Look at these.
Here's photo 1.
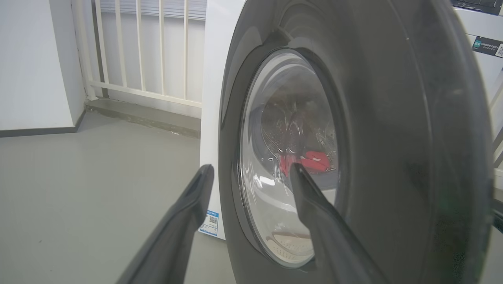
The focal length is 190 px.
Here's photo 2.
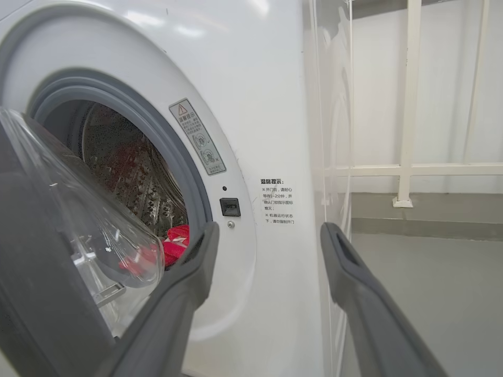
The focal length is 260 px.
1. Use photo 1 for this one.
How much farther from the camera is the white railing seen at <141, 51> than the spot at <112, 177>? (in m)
0.373
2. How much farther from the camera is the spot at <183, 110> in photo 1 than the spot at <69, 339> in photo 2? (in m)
1.338
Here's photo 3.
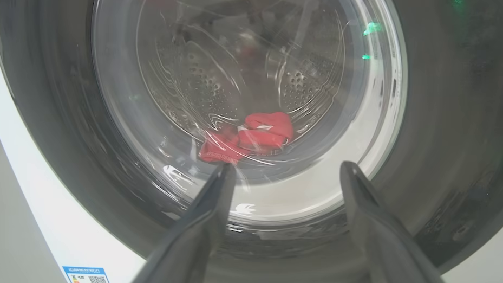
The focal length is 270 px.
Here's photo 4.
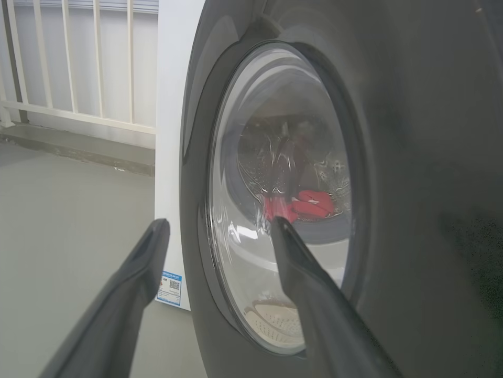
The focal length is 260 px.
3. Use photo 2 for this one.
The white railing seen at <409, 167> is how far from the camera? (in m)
1.003
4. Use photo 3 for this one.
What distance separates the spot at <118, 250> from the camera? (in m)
0.440
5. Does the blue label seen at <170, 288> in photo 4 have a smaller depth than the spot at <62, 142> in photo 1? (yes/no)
yes
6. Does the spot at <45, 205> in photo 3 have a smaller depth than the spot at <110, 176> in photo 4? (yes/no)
yes
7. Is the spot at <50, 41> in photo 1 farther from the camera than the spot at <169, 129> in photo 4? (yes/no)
yes
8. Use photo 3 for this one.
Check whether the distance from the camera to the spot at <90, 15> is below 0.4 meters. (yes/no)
yes
